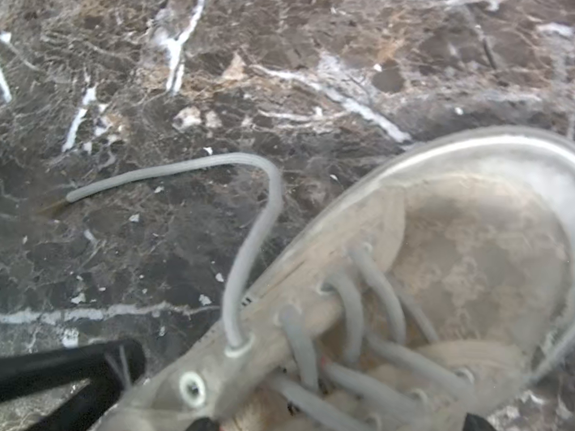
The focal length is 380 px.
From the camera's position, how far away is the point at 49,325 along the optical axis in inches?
8.96

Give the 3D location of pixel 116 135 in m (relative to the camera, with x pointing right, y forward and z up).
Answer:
(-0.095, 0.233, 0.043)

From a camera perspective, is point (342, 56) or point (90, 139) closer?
point (342, 56)

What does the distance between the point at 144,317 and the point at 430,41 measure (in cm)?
19.8

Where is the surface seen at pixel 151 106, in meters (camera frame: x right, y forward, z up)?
(-0.075, 0.229, 0.058)

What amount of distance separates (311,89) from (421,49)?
0.059 m

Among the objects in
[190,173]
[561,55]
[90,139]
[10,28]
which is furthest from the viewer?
[10,28]

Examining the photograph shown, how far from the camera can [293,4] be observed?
211 millimetres

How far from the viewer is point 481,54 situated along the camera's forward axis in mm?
177

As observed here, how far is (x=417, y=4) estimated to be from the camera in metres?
0.190

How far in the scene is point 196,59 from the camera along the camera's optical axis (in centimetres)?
22.4

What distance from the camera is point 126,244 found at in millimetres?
220

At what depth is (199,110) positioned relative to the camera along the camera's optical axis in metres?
0.219

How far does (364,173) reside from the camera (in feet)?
0.612

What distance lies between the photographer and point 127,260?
21.9cm

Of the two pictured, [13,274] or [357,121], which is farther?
[13,274]

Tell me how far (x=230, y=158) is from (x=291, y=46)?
66 millimetres

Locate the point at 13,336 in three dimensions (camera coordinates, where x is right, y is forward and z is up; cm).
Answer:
(-15.0, 23.4, -6.3)

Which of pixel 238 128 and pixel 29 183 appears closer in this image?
pixel 238 128

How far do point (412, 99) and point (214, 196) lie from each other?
0.368 feet

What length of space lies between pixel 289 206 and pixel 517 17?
0.142m

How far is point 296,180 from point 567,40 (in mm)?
144

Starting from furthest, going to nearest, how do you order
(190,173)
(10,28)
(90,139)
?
(10,28)
(90,139)
(190,173)
